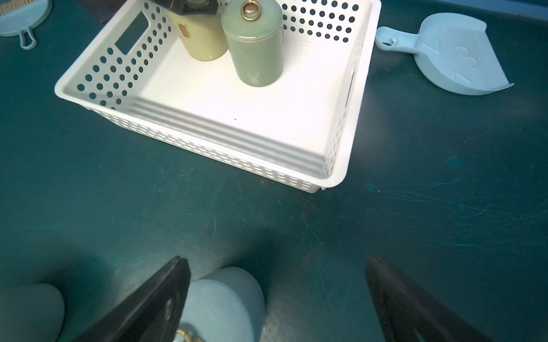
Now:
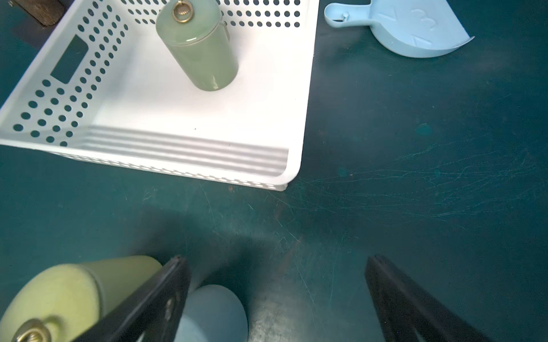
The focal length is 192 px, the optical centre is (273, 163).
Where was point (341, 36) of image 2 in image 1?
[384, 58]
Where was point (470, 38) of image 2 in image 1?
[509, 84]
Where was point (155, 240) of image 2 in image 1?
[186, 215]
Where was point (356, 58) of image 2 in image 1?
[396, 82]
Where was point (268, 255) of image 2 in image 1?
[291, 250]
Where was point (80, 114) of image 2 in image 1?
[130, 85]
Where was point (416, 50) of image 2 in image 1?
[456, 85]
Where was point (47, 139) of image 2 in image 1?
[101, 103]
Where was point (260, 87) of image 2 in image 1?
[302, 91]
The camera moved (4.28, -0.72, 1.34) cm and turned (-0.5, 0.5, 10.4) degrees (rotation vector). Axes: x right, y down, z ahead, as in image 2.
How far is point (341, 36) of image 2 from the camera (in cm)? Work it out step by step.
In image 1: (384, 58)
Lens distortion: small, but non-square pixels can throw off triangulation
Depth: about 31.7 cm
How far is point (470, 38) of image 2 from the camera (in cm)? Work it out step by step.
In image 1: (509, 84)
Lens distortion: small, but non-square pixels can throw off triangulation
Depth: about 28.6 cm
